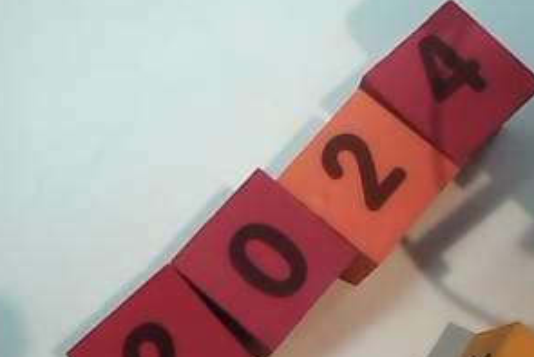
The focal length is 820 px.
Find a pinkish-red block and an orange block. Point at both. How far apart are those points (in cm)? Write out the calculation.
Pinkish-red block: pixel (449, 82), depth ≈ 32.0 cm
Orange block: pixel (368, 174), depth ≈ 31.4 cm
Offset in the image plane ≈ 4.9 cm
Depth offset = 32.0 - 31.4 = 0.6 cm
Straight-line distance = √(offset in the image plane² + depth offset²) = √(4.9² + 0.6²) = 4.9 cm
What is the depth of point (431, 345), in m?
0.35
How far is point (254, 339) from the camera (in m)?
0.30
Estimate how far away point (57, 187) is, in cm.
37.0
